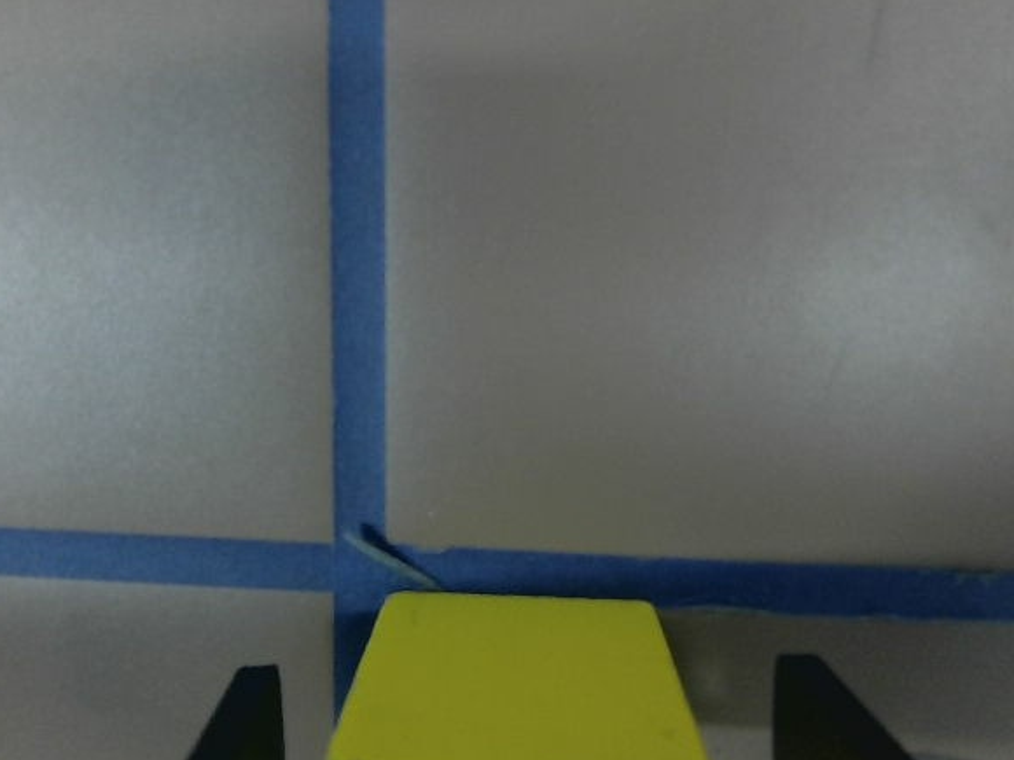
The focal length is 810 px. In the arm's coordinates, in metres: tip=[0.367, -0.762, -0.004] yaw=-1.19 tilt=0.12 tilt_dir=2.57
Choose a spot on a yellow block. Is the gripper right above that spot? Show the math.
Yellow block: pixel (520, 697)
Going straight down, the gripper lands at: (522, 668)
Error right in the image ~ 0.000 m
Error up in the image ~ 0.013 m (measured in the arm's xy plane; from this camera angle, the point appears below the landing spot)
Image right, in the arm's axes = (cos(yaw), sin(yaw)) = (cos(-1.19), sin(-1.19)) = (0.372, -0.928)
Image up, in the arm's axes = (-sin(yaw), cos(yaw)) = (0.928, 0.372)
Move = error right * image right + error up * image up = 0.000 * (0.372, -0.928) + 0.013 * (0.928, 0.372) = (0.012, 0.005) m
Goal = tip + move = (0.367, -0.762) + (0.012, 0.005) = (0.379, -0.757) m
Distance to move = sqrt(0.012**2 + 0.005**2) = 0.013 m
Lined up (within 0.02 m)? 0.013 < 0.02, so yes
